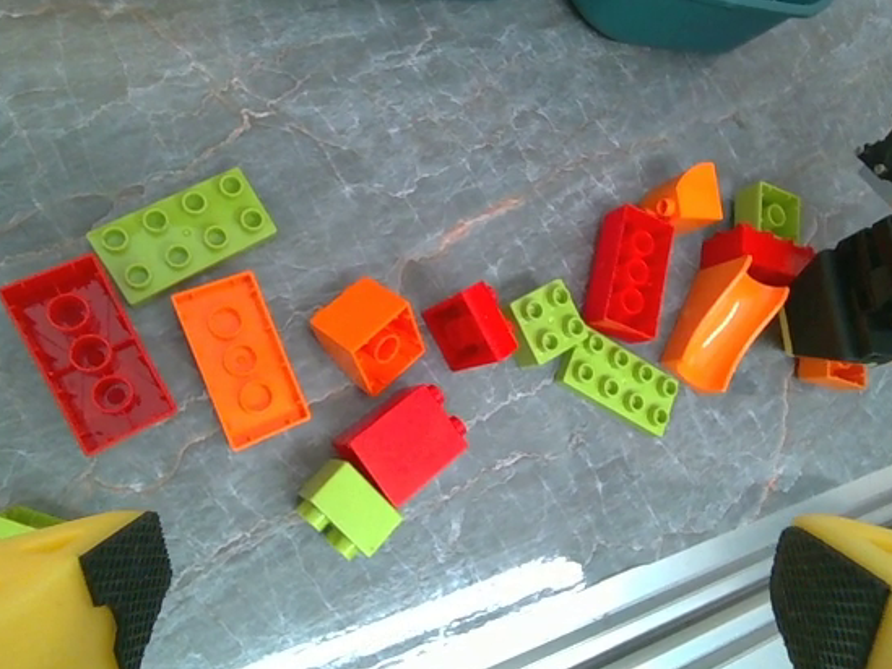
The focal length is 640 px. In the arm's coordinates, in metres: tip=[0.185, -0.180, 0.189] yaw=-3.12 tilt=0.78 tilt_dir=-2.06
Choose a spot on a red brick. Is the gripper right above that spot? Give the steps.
Red brick: at (405, 442)
Going straight down, the gripper lands at: (278, 484)
Error right in the picture ≈ 0.041 m
Error up in the picture ≈ 0.016 m
Picture right, in the arm's axes = (cos(yaw), sin(yaw)) = (cos(-3.12), sin(-3.12)) = (-1.000, -0.022)
Picture up, in the arm's axes = (-sin(yaw), cos(yaw)) = (0.022, -1.000)
Move = error right × picture right + error up × picture up = 0.041 × (-1.000, -0.022) + 0.016 × (0.022, -1.000) = (-0.041, -0.017) m
Goal = tip + move = (0.185, -0.180) + (-0.041, -0.017) = (0.144, -0.197) m
Length of the move = √((-0.041)² + (-0.017)²) = 0.044 m
Lined up (within 0.02 m)? 0.044 ≥ 0.02, so no
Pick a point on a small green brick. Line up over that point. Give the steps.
Small green brick: at (348, 507)
Going straight down, the gripper lands at: (278, 484)
Error right in the picture ≈ 0.020 m
Error up in the picture ≈ -0.007 m
Picture right, in the arm's axes = (cos(yaw), sin(yaw)) = (cos(-3.12), sin(-3.12)) = (-1.000, -0.022)
Picture up, in the arm's axes = (-sin(yaw), cos(yaw)) = (0.022, -1.000)
Move = error right × picture right + error up × picture up = 0.020 × (-1.000, -0.022) + (-0.007) × (0.022, -1.000) = (-0.020, 0.007) m
Goal = tip + move = (0.185, -0.180) + (-0.020, 0.007) = (0.165, -0.173) m
Length of the move = √((-0.020)² + 0.007²) = 0.021 m
Lined up already (within 0.02 m)? 0.021 ≥ 0.02, so no
